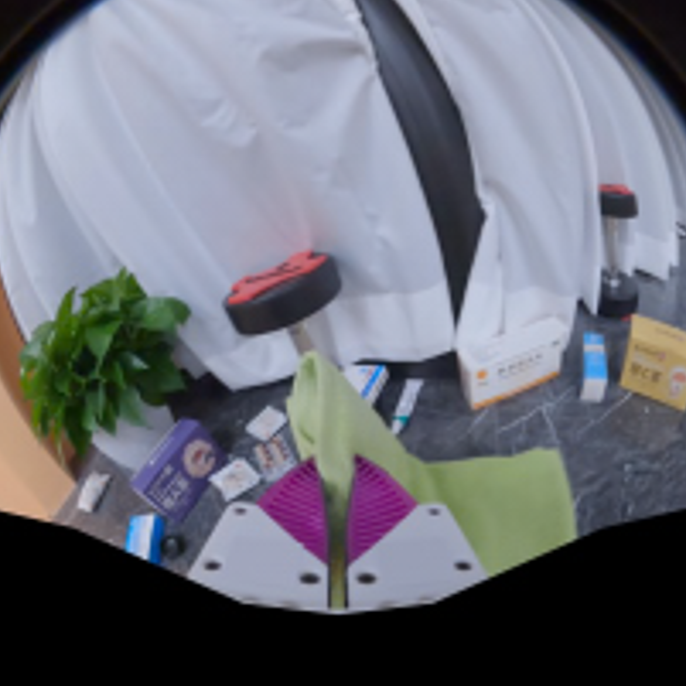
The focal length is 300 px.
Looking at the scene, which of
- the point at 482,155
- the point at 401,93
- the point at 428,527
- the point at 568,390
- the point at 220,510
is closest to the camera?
the point at 428,527

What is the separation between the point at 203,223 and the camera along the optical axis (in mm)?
384

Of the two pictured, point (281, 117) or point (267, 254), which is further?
point (267, 254)

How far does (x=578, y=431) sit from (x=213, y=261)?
1.965 ft

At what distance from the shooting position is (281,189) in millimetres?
334

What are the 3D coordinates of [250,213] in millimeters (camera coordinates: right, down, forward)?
(-128, -181, 376)

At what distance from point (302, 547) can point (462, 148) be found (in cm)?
43.0

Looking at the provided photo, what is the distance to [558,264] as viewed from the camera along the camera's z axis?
33.3cm

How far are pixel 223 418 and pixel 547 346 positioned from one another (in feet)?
2.093

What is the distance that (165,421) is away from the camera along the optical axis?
1.766 feet

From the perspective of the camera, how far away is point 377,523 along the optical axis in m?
0.092

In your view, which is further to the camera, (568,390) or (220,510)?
(220,510)

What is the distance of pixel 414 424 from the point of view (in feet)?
1.418

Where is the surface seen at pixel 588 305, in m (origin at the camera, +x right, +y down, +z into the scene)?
(0.516, -0.079, 0.459)

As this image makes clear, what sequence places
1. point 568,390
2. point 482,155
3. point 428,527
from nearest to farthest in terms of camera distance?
point 428,527, point 482,155, point 568,390

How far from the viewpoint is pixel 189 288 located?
0.443 metres

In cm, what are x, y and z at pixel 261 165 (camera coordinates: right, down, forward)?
(-9.9, -21.7, 30.8)

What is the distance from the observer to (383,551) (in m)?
0.075

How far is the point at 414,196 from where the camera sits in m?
0.334

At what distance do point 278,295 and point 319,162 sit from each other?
0.161 meters

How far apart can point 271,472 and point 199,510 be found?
0.149 m

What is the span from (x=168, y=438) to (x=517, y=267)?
2.035 feet

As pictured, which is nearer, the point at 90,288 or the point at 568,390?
the point at 568,390
